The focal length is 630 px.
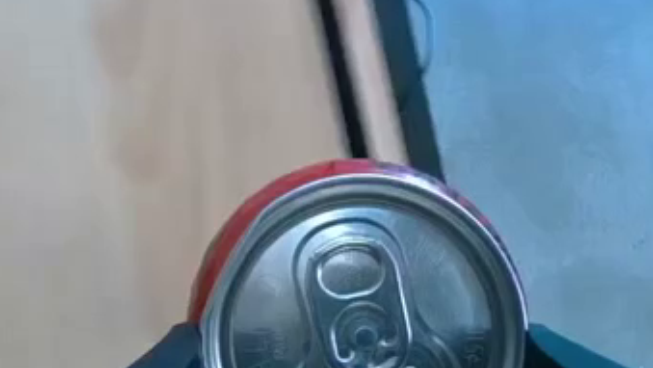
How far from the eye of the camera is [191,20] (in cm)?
29.8

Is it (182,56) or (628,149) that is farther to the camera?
(628,149)

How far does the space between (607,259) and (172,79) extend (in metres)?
1.21

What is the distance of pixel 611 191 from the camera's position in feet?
4.34

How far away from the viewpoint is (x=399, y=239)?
0.10 metres

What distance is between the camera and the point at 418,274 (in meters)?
0.10

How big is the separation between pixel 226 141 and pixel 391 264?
198 millimetres

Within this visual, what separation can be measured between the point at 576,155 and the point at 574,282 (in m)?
0.27

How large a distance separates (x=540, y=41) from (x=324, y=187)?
52.91 inches

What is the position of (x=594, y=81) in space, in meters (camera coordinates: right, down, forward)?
(0.568, -0.214, 1.359)

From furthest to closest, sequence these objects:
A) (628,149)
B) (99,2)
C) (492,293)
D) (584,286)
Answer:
(628,149)
(584,286)
(99,2)
(492,293)

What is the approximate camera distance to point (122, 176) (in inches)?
10.78

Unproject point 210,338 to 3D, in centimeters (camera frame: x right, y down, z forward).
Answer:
(-1.8, 2.4, 9.4)

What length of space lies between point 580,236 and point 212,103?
1.15m

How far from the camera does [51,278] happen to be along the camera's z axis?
10.12 inches

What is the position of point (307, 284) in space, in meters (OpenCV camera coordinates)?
(-0.003, 0.016, 0.100)

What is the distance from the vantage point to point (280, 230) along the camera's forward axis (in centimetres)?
9.9

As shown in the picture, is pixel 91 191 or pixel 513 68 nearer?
pixel 91 191

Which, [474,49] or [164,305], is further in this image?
[474,49]

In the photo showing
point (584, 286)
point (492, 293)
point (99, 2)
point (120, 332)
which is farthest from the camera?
point (584, 286)

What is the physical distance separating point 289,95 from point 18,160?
0.12 m

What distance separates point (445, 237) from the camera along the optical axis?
103mm

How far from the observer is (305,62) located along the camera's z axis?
0.31m
